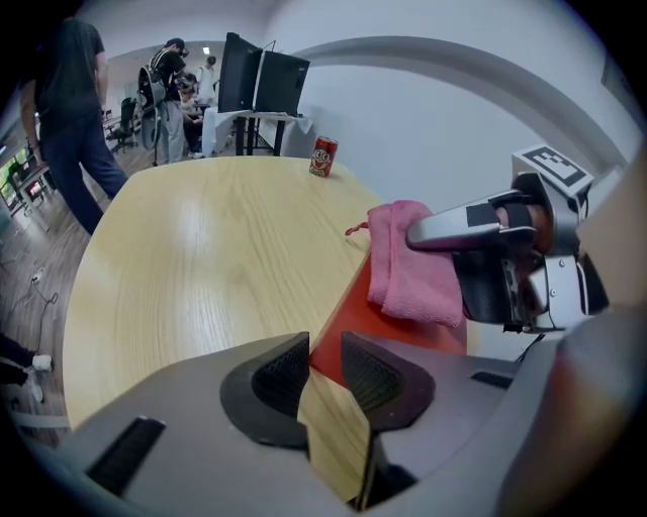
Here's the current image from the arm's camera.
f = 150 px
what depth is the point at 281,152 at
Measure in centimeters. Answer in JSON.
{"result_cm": 195.6}

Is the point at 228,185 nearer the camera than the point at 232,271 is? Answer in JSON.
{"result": false}

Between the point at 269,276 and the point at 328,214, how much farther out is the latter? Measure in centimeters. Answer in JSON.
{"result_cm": 9.9}

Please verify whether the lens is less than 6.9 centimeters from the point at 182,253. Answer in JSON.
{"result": false}

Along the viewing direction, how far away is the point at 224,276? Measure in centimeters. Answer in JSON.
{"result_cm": 14.0}

